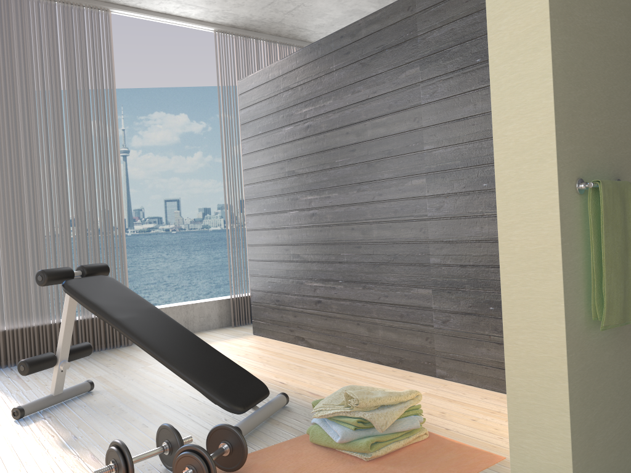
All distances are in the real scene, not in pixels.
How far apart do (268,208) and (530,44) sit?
2.96 metres

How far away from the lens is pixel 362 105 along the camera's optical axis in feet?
11.1

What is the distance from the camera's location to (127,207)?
107 ft

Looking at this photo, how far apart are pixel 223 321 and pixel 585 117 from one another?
3.98 metres

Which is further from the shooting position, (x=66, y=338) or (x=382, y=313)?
(x=382, y=313)

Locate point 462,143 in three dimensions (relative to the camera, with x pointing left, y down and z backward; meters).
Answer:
(-0.76, -0.48, -2.82)

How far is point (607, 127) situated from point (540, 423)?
92cm

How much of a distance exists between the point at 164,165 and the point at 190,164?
5.13 feet

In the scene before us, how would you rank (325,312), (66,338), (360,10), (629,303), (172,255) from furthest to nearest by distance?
(172,255) → (360,10) → (325,312) → (66,338) → (629,303)

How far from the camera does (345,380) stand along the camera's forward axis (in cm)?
310

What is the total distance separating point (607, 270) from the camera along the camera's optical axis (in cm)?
154

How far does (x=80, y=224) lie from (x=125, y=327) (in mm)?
1987

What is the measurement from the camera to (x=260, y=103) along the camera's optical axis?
14.2 ft

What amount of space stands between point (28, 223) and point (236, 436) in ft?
9.41

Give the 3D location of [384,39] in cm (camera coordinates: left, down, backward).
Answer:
(-40, -116, -321)

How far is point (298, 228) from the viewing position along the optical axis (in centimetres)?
401

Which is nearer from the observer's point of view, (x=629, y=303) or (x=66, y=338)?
(x=629, y=303)

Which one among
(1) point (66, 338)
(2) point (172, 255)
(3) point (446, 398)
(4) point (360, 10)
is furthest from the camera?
(2) point (172, 255)

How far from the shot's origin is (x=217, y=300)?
16.5 feet

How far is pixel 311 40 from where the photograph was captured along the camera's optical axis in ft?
18.1

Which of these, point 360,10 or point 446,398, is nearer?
point 446,398

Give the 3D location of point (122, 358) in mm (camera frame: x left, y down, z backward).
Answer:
(1413, 895, -3996)

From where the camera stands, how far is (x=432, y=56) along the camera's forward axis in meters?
2.94
